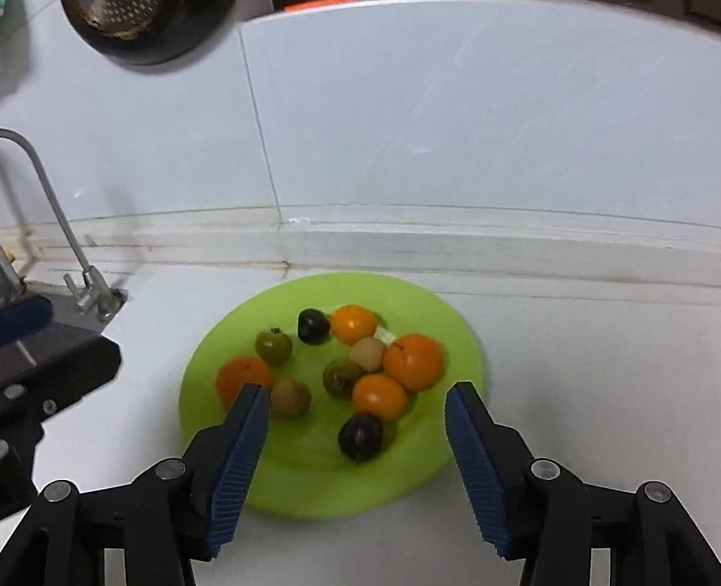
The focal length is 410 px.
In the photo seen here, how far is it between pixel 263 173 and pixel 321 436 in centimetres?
25.0

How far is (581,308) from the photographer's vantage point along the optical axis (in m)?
0.323

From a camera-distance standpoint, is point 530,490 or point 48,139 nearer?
point 530,490

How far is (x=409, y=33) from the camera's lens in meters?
0.262

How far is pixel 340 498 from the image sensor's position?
0.211 metres

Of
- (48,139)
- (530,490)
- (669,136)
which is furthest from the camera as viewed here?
(48,139)

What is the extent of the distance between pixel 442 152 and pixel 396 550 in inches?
11.68

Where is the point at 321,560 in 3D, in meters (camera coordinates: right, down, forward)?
(-0.022, 0.153, 0.195)

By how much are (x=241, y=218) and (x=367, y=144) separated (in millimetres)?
161

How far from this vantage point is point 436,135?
12.39 inches

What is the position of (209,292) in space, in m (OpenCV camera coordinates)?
(-0.157, 0.000, 0.403)

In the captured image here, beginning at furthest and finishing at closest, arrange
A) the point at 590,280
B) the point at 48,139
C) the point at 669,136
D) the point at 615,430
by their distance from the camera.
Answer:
the point at 48,139 > the point at 590,280 > the point at 669,136 > the point at 615,430

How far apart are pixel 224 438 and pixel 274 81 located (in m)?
0.311

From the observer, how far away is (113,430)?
27.4 cm

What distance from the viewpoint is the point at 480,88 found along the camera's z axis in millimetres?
279

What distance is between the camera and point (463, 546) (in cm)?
19.2

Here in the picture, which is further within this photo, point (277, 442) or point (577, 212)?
point (577, 212)

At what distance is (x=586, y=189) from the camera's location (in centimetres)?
31.0

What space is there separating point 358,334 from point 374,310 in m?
0.042

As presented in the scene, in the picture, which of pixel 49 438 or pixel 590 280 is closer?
pixel 49 438

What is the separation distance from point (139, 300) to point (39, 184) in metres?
0.285

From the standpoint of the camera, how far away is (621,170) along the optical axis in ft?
0.948

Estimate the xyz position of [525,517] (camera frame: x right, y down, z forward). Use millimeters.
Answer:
(33, 45, 67)
